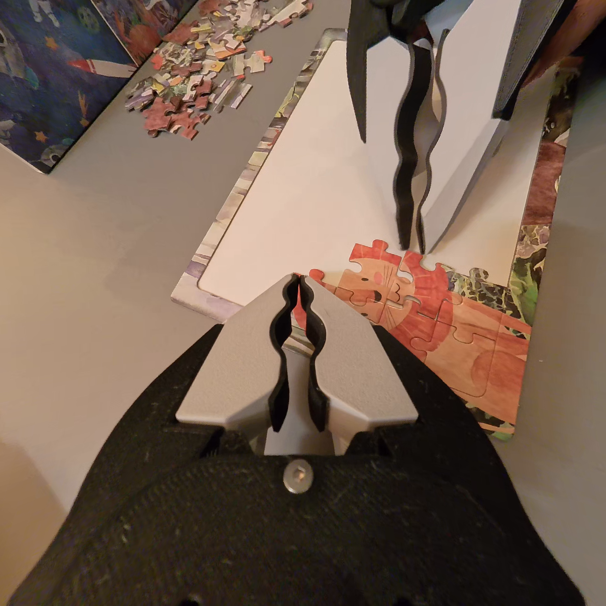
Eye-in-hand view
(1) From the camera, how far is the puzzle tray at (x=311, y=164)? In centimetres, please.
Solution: The depth is 20.0 cm.
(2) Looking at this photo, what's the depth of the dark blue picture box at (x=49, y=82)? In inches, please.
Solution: It's 8.6 in away.
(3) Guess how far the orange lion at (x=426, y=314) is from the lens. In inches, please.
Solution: 6.0 in, roughly.
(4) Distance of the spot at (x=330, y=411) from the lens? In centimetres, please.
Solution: The depth is 7.1 cm.
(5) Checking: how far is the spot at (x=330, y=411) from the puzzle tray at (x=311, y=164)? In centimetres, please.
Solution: It's about 19.0 cm.
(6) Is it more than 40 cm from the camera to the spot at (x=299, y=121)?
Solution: no
